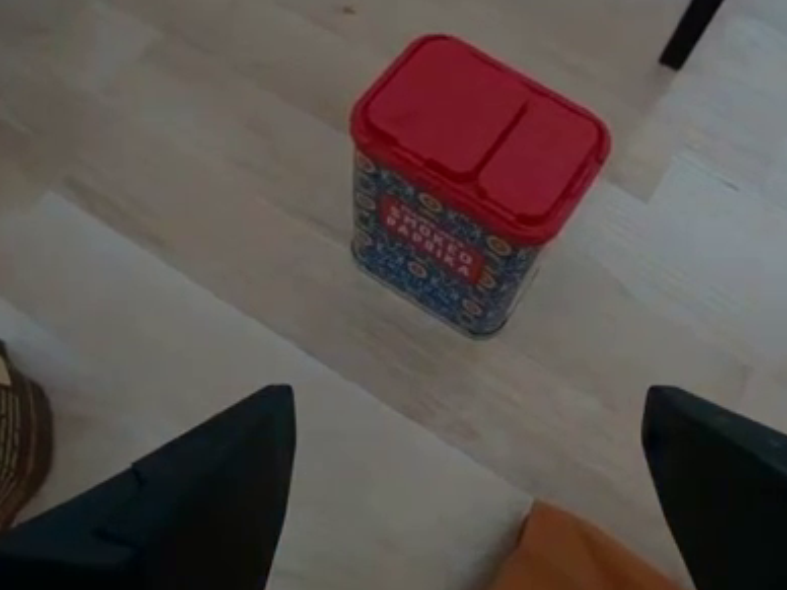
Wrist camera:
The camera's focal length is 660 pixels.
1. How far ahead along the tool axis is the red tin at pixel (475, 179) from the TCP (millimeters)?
84 millimeters
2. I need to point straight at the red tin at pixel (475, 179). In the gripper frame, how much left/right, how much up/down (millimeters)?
7 millimeters right and 22 millimeters up
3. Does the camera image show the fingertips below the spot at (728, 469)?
no
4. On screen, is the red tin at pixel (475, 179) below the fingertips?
no
